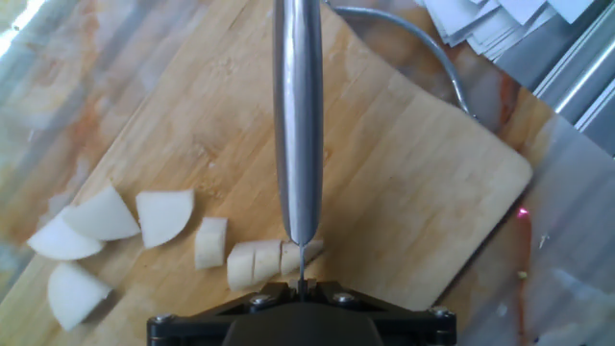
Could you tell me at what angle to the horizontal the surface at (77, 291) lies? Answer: 7°
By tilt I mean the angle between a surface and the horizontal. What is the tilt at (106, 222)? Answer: 13°
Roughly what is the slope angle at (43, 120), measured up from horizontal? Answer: 0°
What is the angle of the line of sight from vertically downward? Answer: 8°
